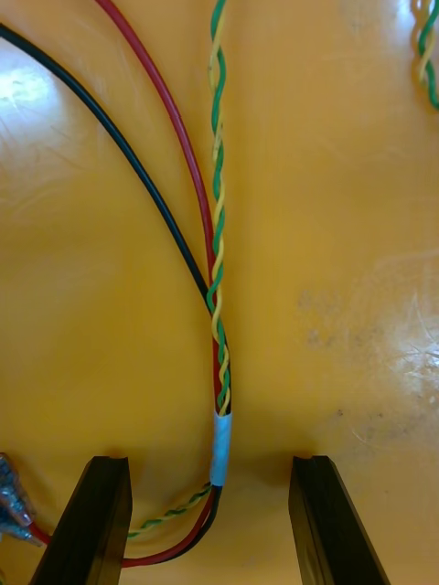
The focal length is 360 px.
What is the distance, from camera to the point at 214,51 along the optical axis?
0.208 ft

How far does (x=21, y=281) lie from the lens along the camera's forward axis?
0.081 metres

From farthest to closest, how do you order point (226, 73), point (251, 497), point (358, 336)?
1. point (251, 497)
2. point (358, 336)
3. point (226, 73)

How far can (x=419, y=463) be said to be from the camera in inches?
3.97

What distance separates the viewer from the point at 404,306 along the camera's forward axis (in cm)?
8.2

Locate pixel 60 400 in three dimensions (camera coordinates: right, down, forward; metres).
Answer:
(-0.039, 0.028, 0.094)

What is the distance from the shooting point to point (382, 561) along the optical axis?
119 millimetres

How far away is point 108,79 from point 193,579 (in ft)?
0.495

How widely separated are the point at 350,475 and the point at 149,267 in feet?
0.272

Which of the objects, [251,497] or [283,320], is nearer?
[283,320]

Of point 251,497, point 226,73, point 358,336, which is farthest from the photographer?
point 251,497

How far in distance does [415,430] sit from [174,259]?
7.9cm

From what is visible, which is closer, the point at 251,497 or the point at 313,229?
the point at 313,229

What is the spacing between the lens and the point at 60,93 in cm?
6.6

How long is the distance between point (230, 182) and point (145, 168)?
0.055ft

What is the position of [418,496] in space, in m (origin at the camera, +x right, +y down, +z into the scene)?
(0.062, 0.061, 0.106)

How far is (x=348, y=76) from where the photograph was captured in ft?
0.211

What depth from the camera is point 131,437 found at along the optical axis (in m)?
0.099

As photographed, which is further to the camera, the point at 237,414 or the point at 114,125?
the point at 237,414

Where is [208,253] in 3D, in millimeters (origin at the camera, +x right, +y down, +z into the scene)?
(-1, -8, 77)

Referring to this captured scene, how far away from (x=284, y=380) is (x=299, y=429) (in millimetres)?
17

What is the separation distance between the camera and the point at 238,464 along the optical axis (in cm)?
10.2

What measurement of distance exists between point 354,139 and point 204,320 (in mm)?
49
